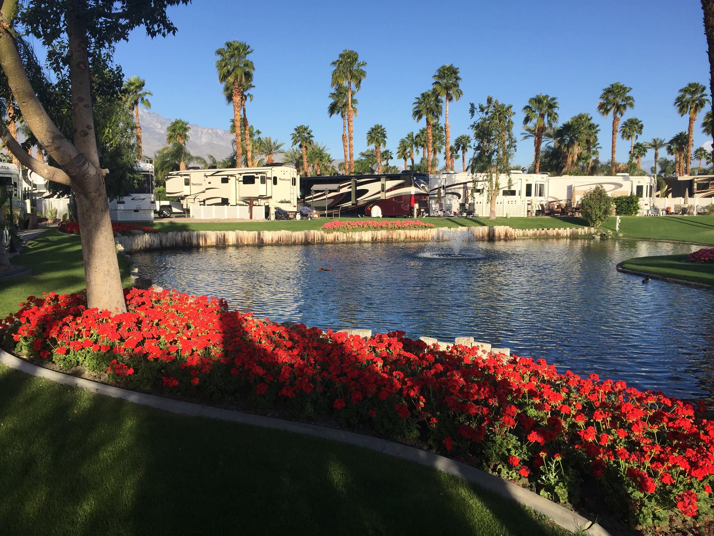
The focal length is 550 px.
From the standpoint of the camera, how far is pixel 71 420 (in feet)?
20.6

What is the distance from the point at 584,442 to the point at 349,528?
2767mm

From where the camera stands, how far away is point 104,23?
34.9 feet

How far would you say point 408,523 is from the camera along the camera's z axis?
179 inches

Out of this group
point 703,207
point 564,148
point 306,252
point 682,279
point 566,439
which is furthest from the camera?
point 564,148

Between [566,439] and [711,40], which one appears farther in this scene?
[711,40]

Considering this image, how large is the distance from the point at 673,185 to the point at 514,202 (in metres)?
26.6

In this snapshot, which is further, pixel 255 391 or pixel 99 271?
pixel 99 271

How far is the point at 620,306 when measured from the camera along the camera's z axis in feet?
55.3

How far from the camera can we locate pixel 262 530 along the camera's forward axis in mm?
4410

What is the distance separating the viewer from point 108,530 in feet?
14.3

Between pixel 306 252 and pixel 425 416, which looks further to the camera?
pixel 306 252

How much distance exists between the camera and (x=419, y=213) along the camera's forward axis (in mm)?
55031

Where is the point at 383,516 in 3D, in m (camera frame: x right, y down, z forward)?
(0.22, 2.11, 4.62)

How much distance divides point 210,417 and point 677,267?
22397 mm

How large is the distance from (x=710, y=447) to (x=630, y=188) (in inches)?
2470

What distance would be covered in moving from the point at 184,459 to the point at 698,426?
18.4 ft

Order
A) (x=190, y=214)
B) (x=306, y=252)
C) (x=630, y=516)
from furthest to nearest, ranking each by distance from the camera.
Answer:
(x=190, y=214) > (x=306, y=252) > (x=630, y=516)

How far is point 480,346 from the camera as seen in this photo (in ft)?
30.6

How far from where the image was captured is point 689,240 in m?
39.9

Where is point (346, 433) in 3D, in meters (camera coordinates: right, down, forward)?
(-0.12, 1.90, 6.27)

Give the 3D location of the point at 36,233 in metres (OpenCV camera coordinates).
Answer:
(-19.22, -2.06, 32.69)

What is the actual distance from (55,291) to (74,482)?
11.1 m
